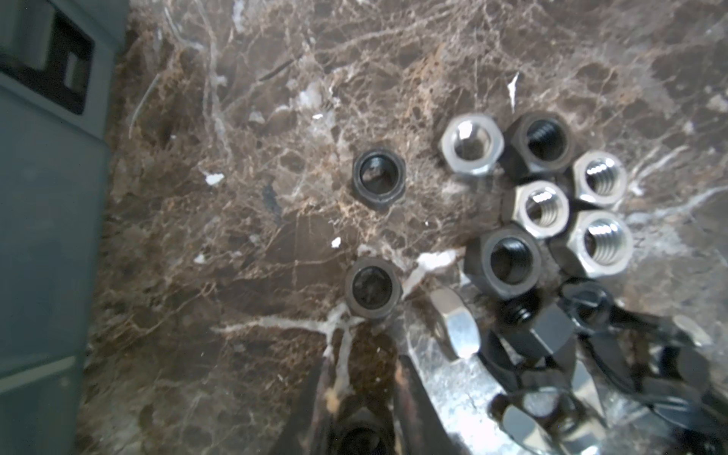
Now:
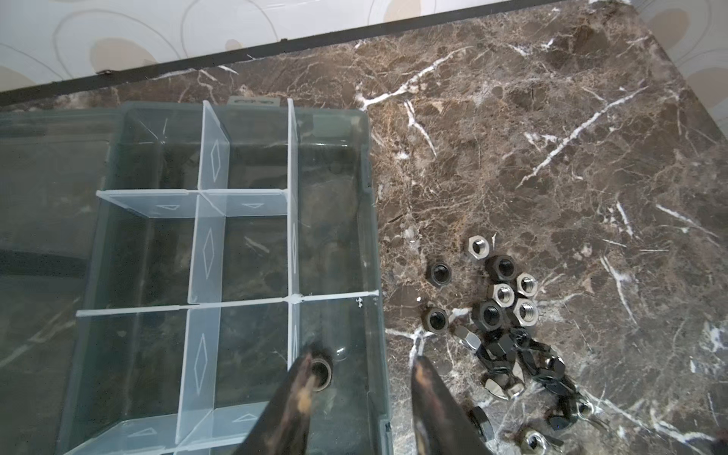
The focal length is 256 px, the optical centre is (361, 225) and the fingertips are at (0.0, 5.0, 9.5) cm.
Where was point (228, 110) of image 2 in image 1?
out of view
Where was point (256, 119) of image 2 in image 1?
out of view
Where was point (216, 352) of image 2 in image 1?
out of view
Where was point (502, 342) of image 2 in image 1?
[544, 325]
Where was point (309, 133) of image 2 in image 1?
out of view
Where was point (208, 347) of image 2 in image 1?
out of view
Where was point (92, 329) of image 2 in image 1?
out of view
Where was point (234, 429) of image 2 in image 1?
out of view
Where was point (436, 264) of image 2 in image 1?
[366, 157]
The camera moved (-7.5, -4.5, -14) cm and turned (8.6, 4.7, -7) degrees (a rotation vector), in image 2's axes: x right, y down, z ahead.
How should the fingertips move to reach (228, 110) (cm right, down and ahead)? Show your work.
In image 1: out of view, so can't triangulate
Depth by eye ≈ 21.1 cm
Right of the camera ≈ -11.0 cm
Down from the camera ≈ -8.9 cm
Offset = (right, down, depth) - fingertips = (-11.0, -8.9, 21.1) - (0.0, 5.0, 9.5) = (-11.0, -13.9, 11.6) cm
Would closing now pinch that exact spot? no
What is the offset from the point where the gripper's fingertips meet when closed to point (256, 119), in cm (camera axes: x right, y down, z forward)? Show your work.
In image 1: out of view, so can't triangulate
Depth by eye ≈ 22.2 cm
Right of the camera ≈ -9.1 cm
Down from the camera ≈ -8.6 cm
Offset = (right, down, depth) - fingertips = (-9.1, -8.6, 22.2) - (0.0, 5.0, 9.5) = (-9.1, -13.6, 12.7) cm
Would closing now pinch that exact spot? no
